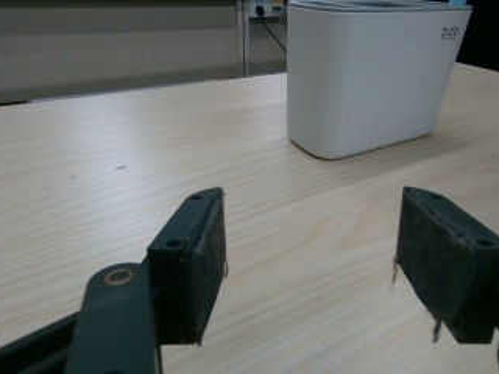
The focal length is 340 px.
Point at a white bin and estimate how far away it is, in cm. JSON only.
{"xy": [371, 74], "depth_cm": 24.8}
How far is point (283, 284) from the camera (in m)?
0.169
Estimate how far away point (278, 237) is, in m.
0.198
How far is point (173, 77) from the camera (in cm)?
146.7
